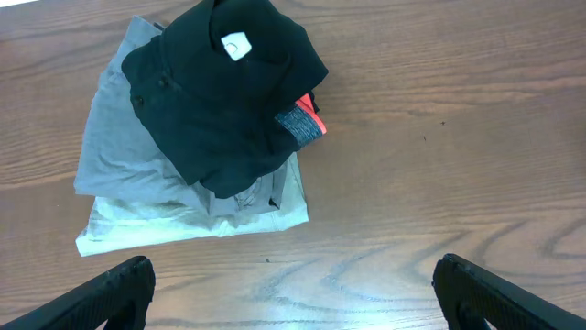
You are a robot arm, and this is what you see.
Distance of the surface at 16,113 from the lens in mm?
=> 509
How much distance lies between the surface at 133,97 and the surface at 375,25, point to point in mm?
=> 391
Give me the depth of the clothes located at 221,101. Give it in mm.
=> 343
